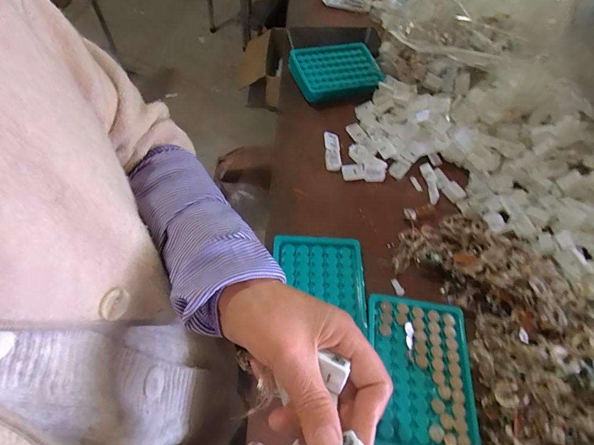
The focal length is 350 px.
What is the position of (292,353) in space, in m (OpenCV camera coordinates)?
(-0.003, 0.080, 0.210)

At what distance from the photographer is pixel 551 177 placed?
451 mm

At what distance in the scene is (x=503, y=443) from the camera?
282 millimetres

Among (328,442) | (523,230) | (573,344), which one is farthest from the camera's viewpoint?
(523,230)

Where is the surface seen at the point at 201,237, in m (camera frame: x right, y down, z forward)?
(-0.072, 0.011, 0.262)

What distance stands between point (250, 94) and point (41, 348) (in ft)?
5.455

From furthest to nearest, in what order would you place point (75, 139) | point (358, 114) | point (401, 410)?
1. point (358, 114)
2. point (401, 410)
3. point (75, 139)

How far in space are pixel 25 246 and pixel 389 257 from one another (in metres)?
0.326

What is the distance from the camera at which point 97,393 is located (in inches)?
9.12

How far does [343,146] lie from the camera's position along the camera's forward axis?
49.1 centimetres

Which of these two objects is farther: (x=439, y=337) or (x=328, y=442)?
(x=439, y=337)

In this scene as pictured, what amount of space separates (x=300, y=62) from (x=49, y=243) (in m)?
0.472

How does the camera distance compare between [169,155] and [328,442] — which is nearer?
[328,442]

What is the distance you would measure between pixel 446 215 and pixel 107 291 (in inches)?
14.97

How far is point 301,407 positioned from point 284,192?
0.279 meters

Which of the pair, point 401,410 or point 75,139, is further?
point 401,410

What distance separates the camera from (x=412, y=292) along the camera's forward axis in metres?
0.378

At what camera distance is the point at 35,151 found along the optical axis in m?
0.193

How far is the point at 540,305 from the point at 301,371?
276 mm

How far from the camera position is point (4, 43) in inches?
7.41

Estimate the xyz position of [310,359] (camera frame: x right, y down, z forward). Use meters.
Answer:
(0.008, 0.086, 0.216)

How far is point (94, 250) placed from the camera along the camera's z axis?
8.95 inches

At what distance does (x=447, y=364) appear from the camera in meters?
0.324
